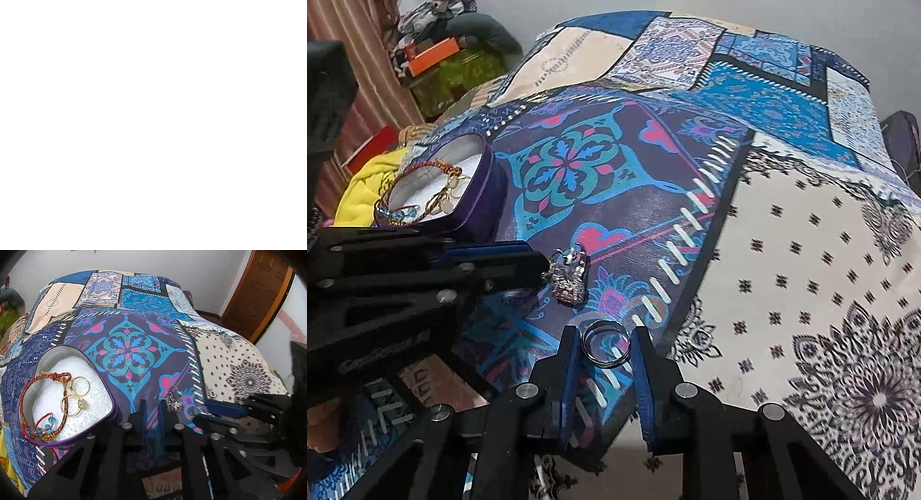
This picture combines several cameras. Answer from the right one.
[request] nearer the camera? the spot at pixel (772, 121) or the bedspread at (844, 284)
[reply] Looks like the bedspread at (844, 284).
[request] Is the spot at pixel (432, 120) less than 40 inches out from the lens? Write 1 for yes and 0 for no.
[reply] 0
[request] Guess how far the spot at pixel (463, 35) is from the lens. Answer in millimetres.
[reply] Estimated at 1074 millimetres.
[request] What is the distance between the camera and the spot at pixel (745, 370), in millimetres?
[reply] Roughly 113 millimetres from the viewpoint.
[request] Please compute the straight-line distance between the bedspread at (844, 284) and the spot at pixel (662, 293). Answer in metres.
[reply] It's about 0.102 metres.
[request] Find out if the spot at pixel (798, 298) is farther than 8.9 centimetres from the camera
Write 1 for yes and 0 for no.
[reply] 1
